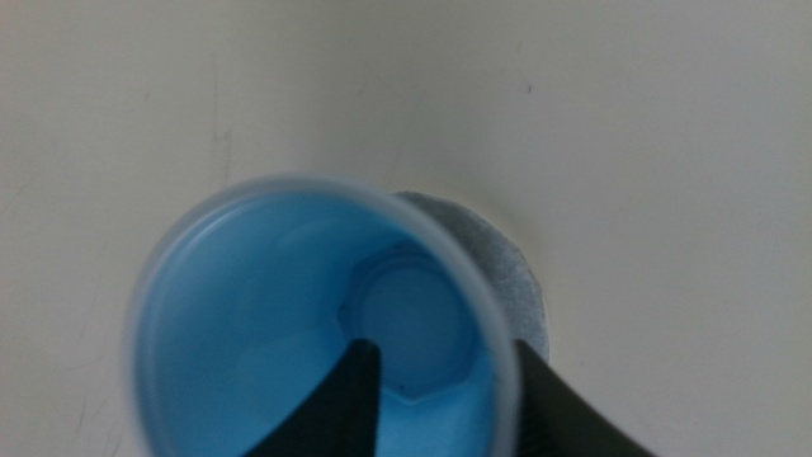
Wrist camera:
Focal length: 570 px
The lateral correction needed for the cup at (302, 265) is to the left.
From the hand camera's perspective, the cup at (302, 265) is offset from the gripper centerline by 0.5 centimeters up.
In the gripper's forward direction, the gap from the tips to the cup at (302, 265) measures 4.6 centimeters.
